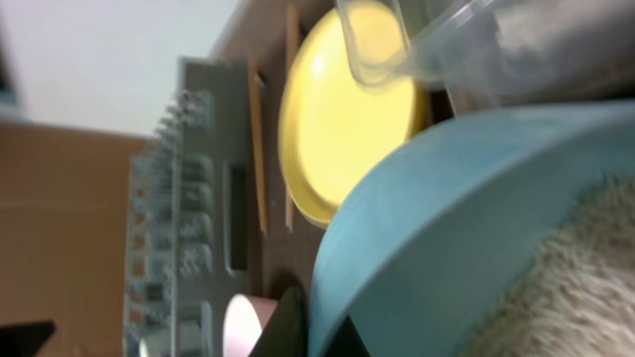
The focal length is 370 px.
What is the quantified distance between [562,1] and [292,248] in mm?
309

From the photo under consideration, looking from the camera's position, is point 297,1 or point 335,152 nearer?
point 335,152

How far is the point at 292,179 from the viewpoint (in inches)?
14.72

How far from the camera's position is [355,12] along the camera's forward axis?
0.574ft

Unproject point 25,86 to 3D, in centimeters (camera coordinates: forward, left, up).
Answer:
(81.1, 65.6, 20.7)

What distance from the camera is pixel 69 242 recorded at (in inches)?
36.82

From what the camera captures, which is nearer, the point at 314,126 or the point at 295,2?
the point at 314,126

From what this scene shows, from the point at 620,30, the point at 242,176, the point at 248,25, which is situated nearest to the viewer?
the point at 620,30

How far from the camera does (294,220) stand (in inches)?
15.65

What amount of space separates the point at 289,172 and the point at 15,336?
1.246 ft

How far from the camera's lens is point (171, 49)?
27.95 inches

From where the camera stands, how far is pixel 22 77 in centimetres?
77.5

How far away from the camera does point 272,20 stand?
484 millimetres

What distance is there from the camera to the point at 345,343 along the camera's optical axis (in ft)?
0.213

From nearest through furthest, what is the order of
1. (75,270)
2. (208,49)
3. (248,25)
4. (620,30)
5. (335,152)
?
(620,30) → (335,152) → (248,25) → (208,49) → (75,270)

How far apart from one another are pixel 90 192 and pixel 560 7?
1101 millimetres

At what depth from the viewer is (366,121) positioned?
0.979 ft

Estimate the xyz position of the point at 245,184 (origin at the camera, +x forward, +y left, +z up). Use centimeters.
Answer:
(51.1, 10.0, -0.8)

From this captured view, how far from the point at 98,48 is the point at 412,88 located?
2.254 ft

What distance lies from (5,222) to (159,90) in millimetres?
502

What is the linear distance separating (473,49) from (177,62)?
707 mm

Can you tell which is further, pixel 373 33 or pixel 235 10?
pixel 235 10

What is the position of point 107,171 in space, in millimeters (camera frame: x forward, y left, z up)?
(1022, 589, 20)
